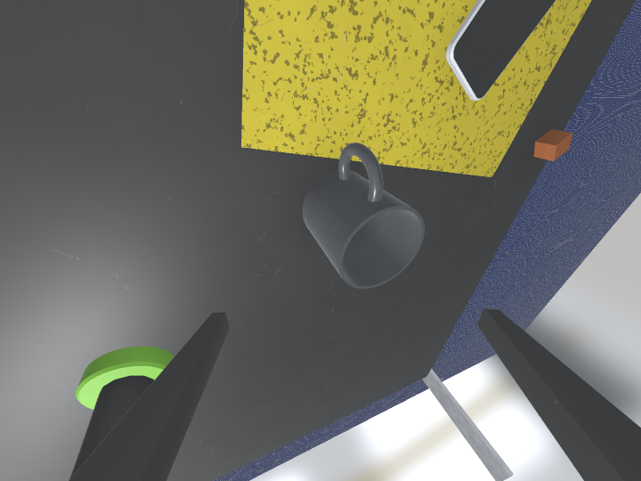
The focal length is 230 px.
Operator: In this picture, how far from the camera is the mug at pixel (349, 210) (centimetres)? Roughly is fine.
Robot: 18 cm
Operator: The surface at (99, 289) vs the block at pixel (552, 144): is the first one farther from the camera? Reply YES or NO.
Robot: NO
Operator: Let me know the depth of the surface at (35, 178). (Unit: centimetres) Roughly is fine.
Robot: 16 cm
